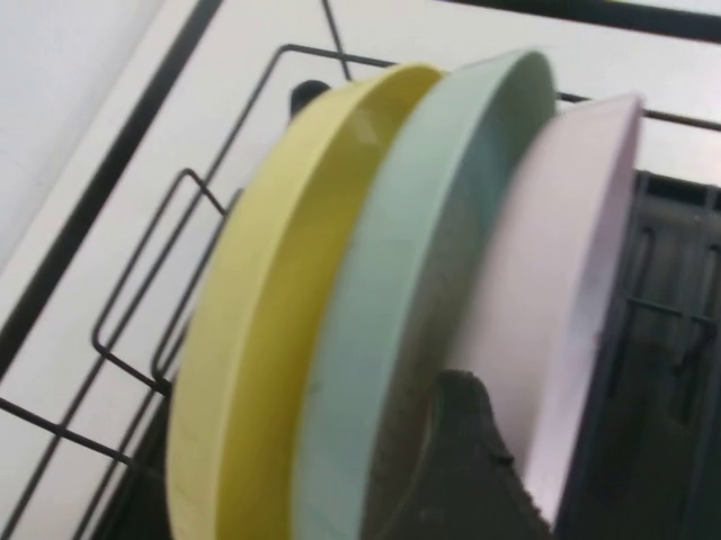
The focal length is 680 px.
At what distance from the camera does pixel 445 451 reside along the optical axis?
0.086 metres

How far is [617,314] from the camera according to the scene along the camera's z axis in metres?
0.313

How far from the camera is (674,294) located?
309 millimetres

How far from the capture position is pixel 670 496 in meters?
0.276

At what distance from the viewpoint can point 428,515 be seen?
71 mm

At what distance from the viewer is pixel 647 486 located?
280 millimetres

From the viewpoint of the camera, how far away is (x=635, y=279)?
31.8cm
